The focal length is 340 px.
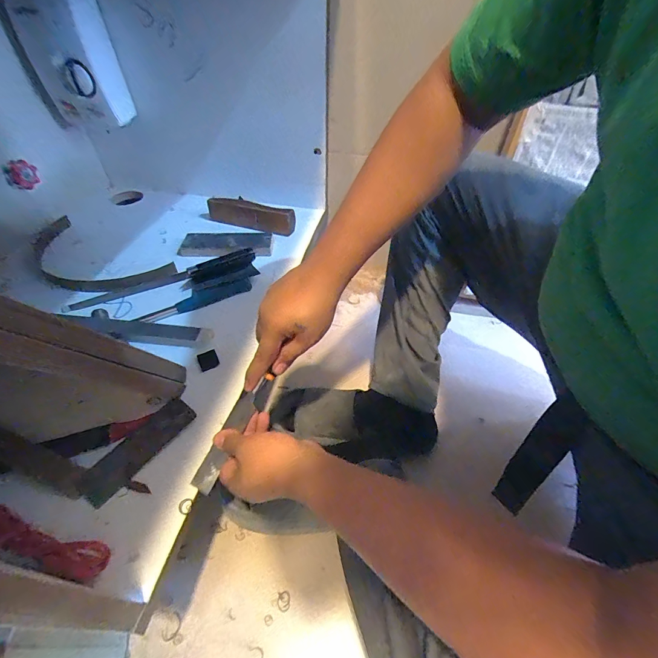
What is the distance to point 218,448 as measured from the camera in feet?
1.249

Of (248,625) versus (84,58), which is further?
(84,58)

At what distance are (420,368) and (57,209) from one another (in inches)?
33.55

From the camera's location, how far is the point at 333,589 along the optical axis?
450 mm

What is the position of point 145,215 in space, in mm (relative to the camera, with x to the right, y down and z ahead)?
(-478, -296, 886)

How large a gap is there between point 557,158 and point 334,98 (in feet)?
1.337

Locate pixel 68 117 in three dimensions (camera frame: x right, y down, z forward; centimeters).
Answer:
(-55.0, -44.7, 71.6)

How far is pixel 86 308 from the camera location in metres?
0.577

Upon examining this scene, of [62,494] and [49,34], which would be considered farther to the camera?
[49,34]

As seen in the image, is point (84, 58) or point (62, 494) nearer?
point (62, 494)

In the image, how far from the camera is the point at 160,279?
0.619 metres

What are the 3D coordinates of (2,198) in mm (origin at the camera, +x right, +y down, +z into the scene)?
(-670, -267, 696)

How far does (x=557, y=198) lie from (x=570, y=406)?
0.275m

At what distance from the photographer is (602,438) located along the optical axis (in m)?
0.286

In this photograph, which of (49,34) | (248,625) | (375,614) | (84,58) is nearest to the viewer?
(375,614)

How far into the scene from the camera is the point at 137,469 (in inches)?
15.37

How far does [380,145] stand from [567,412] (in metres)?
0.325

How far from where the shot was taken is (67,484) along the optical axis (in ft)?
1.253

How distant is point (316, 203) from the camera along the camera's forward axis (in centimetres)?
113.1

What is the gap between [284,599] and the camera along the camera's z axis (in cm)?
44.3

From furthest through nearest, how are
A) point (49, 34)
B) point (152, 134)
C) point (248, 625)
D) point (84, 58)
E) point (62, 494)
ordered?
point (152, 134) > point (84, 58) > point (49, 34) > point (248, 625) > point (62, 494)

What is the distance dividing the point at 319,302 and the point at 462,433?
42.1cm

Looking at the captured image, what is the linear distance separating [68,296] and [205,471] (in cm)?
42.4
